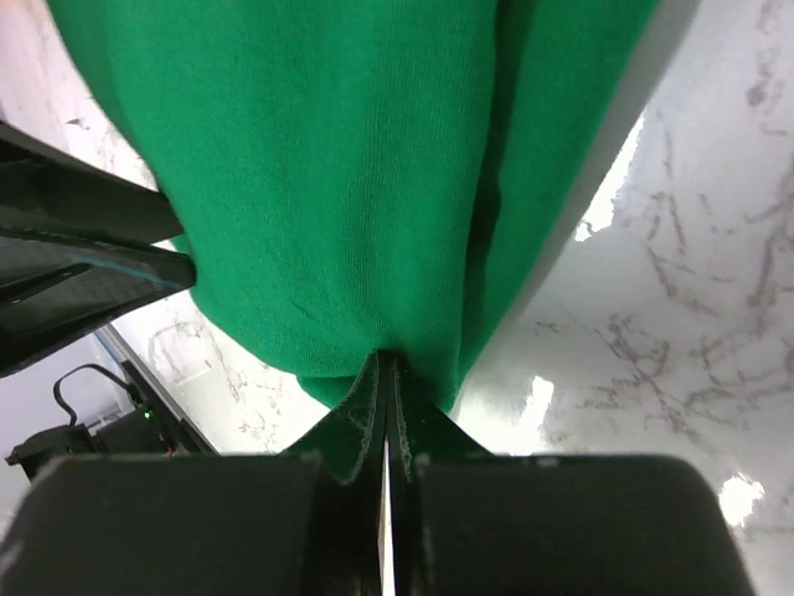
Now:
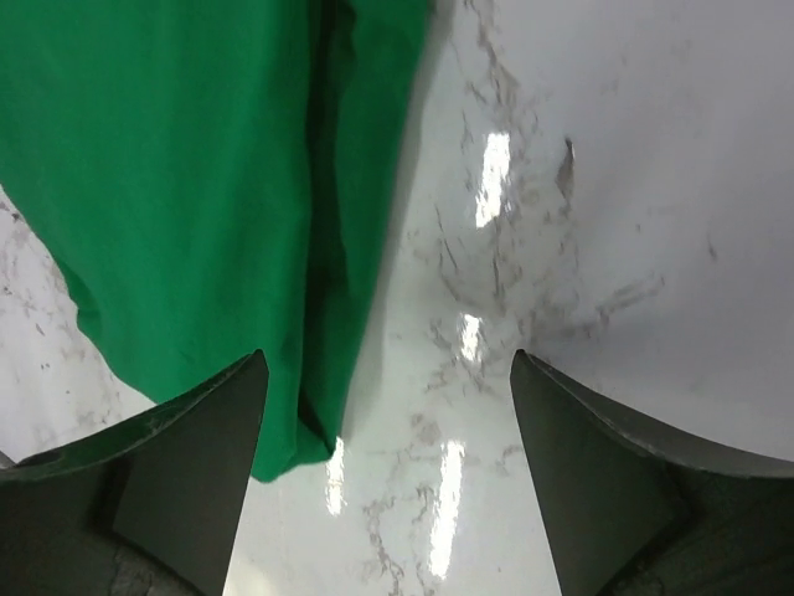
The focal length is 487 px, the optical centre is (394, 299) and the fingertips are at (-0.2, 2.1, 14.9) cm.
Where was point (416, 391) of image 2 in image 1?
[565, 406]
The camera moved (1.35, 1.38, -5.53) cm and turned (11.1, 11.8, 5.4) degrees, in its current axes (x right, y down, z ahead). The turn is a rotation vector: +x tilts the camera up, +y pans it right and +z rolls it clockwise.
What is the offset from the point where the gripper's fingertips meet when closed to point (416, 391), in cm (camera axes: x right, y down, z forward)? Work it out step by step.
Same point in image 1: (565, 406)
Lens distortion: small
Corrected for the turn = (565, 406) rotated by (-11.1, -11.8, -5.4) degrees = (479, 490)
Parallax in y = 490 − 391 = 99 px
Pixels from centre = 490 − 299 = 191 px
Depth = (focal length × move down − pixels from centre × move ahead) ÷ parallax = (487 × 1.38 − 191 × (-5.53)) ÷ 99 = (672.06 − (-1056.23)) ÷ 99 = 1728.29 ÷ 99 = 17.5 cm
Right of the camera = (x − centre x) × depth ÷ focal length = (416 − 394) × 17.5 ÷ 487 = 0.8 cm
Down from the camera = (y − centre y) × depth ÷ focal length = (391 − 299) × 17.5 ÷ 487 = 3.3 cm
From the fingertips = (right, down, depth) − fingertips = (0.8, 3.3, 17.5) − (-0.2, 2.1, 14.9) = (1.0, 1.2, 2.6) cm
Between the fingers? no
